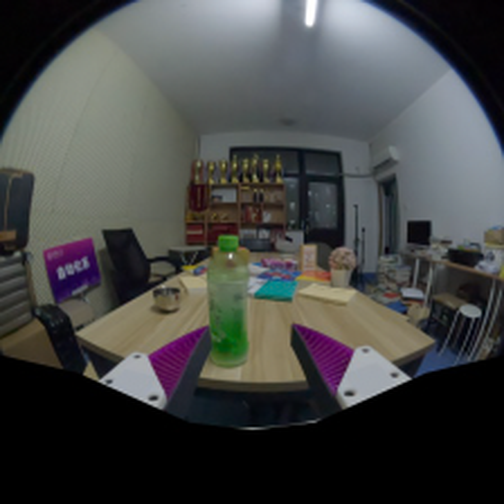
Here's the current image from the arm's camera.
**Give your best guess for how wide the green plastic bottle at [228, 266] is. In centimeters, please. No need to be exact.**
5 centimeters

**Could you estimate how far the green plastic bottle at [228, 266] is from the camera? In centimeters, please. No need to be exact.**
27 centimeters

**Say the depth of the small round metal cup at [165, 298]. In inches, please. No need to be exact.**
19 inches

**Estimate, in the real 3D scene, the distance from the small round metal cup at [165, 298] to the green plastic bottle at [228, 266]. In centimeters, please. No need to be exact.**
30 centimeters

